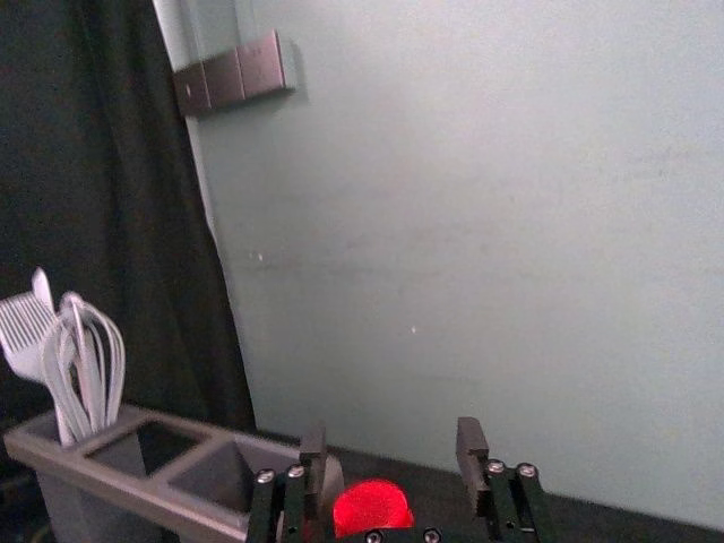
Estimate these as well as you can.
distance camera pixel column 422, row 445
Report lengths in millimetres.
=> 824 mm
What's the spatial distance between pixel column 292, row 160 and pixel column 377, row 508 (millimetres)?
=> 718 mm
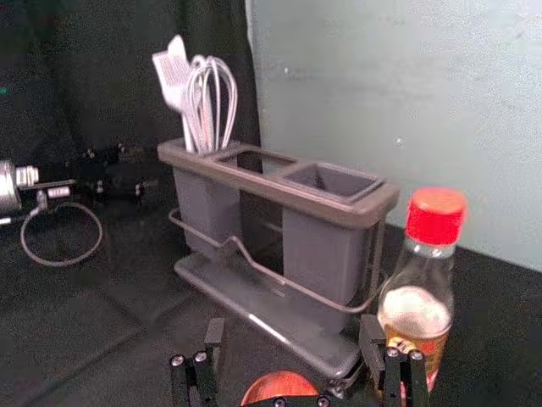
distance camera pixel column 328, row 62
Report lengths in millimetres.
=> 790 mm
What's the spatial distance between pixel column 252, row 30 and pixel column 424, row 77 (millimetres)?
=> 476 mm
